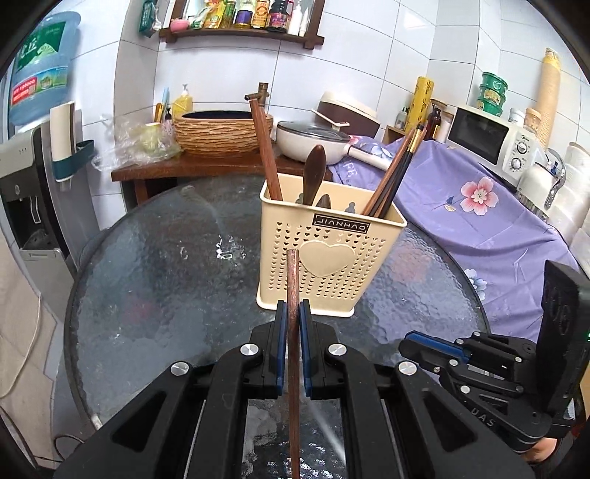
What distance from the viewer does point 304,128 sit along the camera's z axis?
0.741 meters

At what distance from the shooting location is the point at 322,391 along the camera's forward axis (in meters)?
0.068

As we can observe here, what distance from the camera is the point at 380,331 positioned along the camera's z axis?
28.4cm

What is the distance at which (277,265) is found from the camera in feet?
0.787

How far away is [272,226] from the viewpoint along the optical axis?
207mm

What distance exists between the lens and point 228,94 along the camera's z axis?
0.871m

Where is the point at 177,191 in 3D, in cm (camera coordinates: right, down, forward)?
(-29.4, -14.3, 50.4)

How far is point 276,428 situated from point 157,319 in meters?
0.192

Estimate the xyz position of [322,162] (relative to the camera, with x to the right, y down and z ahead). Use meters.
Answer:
(0.019, -0.057, 0.144)

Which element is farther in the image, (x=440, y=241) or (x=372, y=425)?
(x=440, y=241)

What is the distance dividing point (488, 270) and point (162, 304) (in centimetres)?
84.2

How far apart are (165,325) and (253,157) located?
2.180ft

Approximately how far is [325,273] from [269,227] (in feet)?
0.270

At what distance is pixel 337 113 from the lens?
840mm

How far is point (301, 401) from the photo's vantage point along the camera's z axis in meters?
0.199

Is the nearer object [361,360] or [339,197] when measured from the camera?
[361,360]

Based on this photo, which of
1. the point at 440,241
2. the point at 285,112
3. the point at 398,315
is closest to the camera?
the point at 398,315
